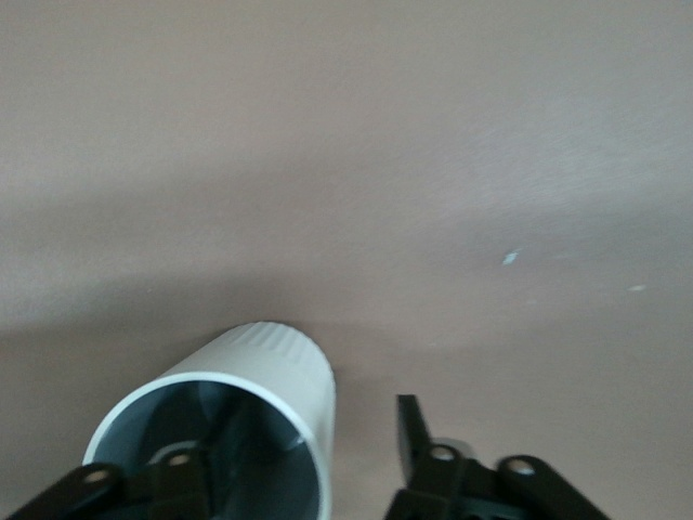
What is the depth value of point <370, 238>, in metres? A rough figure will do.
Approximately 0.23 m.
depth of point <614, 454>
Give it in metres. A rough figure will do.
Depth: 0.23 m.
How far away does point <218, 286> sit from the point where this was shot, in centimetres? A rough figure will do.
23 cm.
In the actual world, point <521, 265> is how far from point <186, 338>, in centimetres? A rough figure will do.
19 cm or so.
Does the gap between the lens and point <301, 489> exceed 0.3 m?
no
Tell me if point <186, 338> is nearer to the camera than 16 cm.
no
